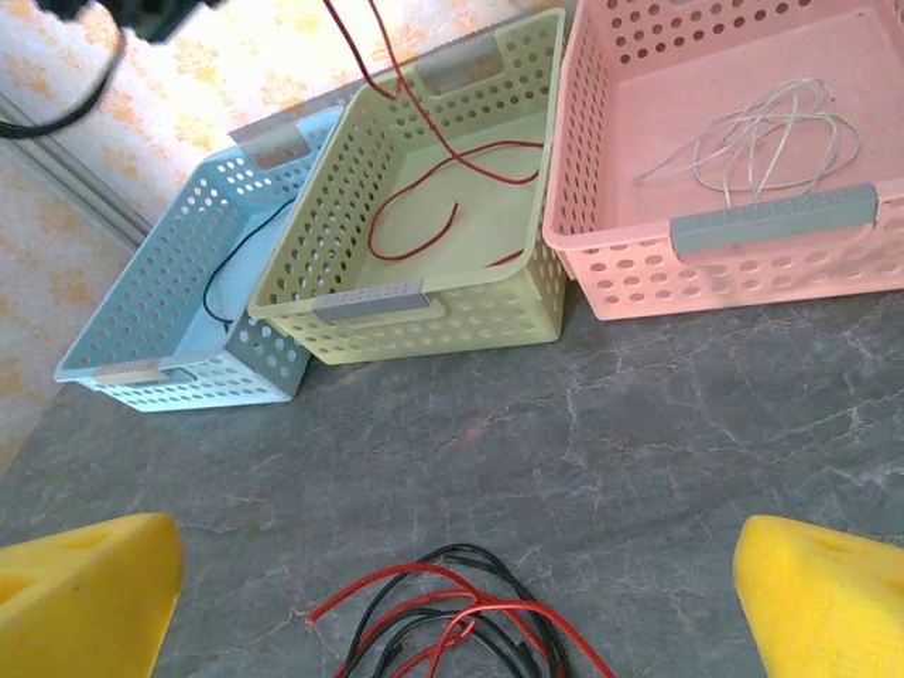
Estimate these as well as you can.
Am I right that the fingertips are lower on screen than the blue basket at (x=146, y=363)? yes
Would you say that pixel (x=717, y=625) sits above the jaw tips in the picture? no
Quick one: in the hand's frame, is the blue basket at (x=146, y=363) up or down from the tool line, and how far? 121 mm down
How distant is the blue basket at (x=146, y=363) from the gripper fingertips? 380 mm
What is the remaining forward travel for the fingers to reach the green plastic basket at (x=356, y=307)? 239 mm
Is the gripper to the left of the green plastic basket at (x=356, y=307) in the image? no
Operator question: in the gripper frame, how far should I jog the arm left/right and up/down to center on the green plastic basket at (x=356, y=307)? 62 mm to the left and 59 mm down
